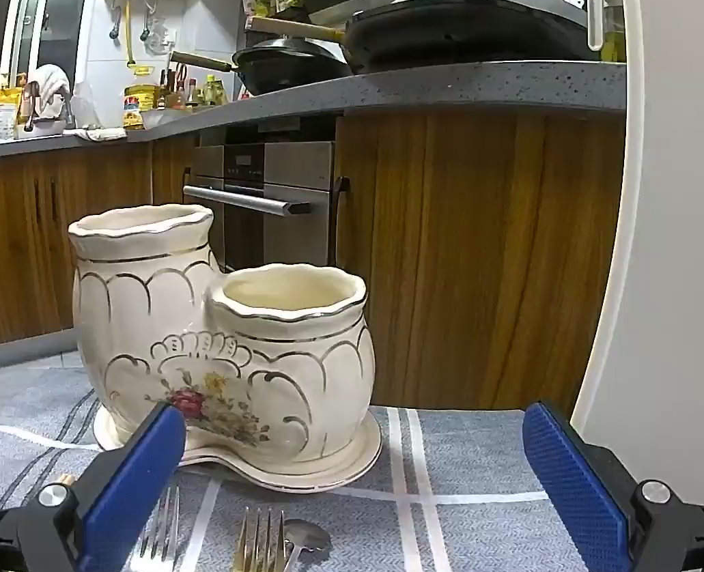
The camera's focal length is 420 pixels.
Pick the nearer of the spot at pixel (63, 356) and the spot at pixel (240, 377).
The spot at pixel (240, 377).
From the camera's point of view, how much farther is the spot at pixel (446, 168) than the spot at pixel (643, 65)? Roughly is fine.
That's about 26 cm.
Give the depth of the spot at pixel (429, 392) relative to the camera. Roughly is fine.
About 53 cm.
